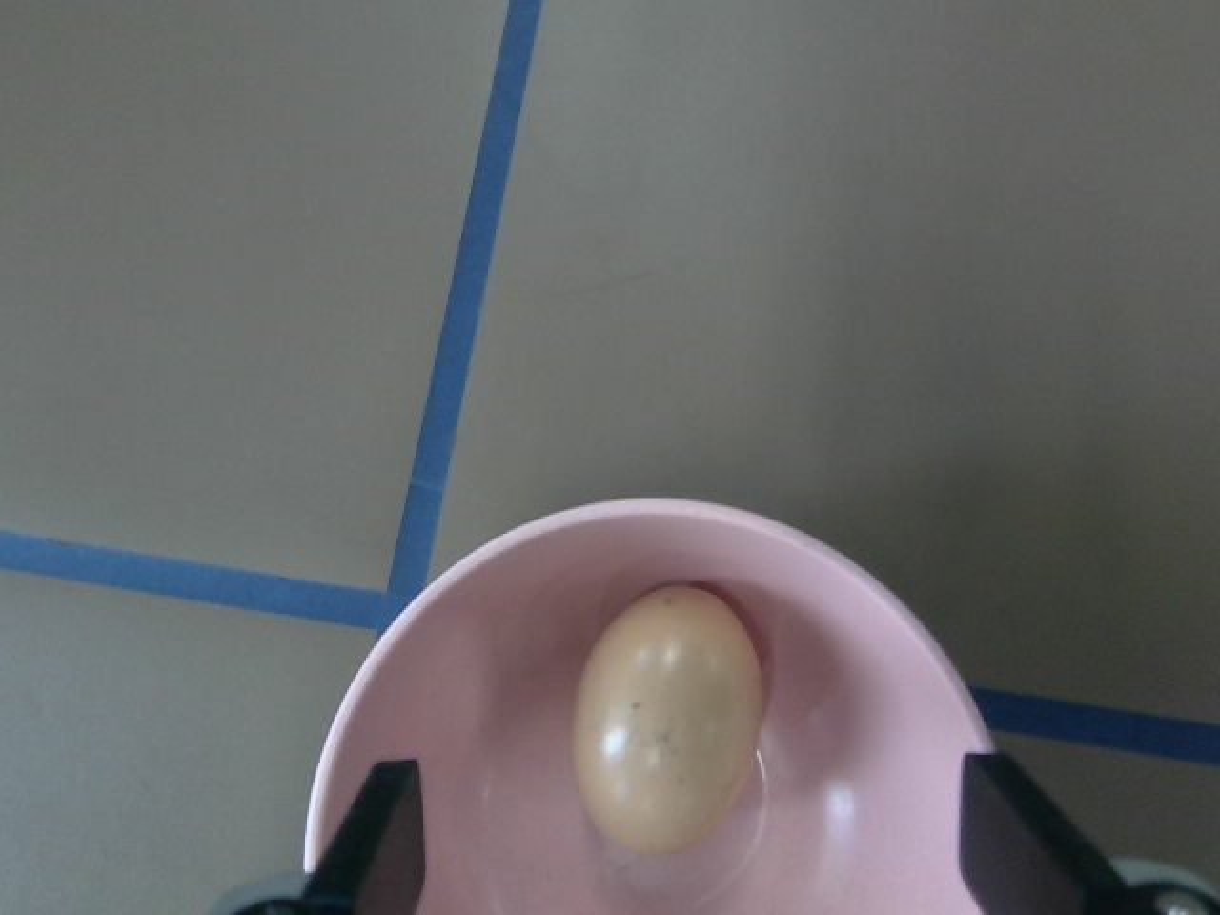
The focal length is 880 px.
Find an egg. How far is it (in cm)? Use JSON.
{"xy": [668, 715], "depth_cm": 19.3}
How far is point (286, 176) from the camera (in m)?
0.26
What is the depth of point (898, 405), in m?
0.24
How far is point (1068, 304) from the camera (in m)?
0.24
